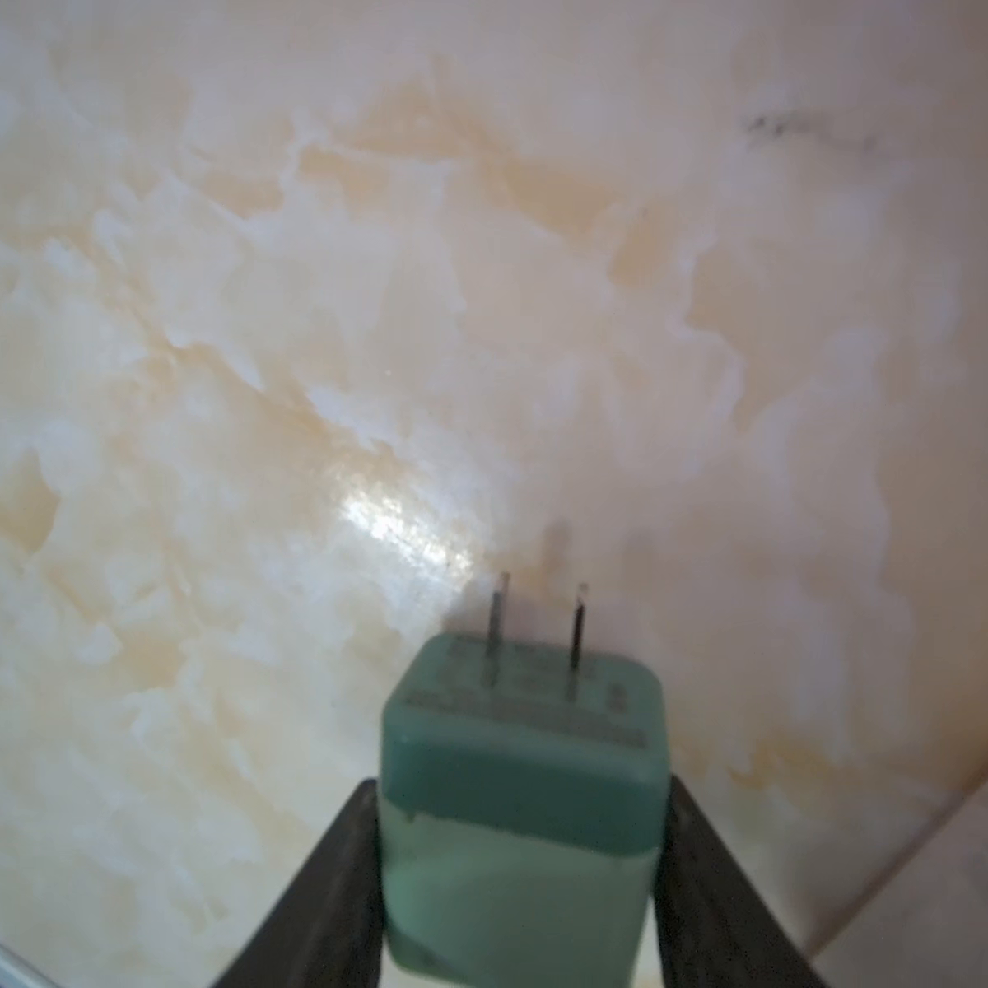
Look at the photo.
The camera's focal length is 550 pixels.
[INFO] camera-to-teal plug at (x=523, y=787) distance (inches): 3
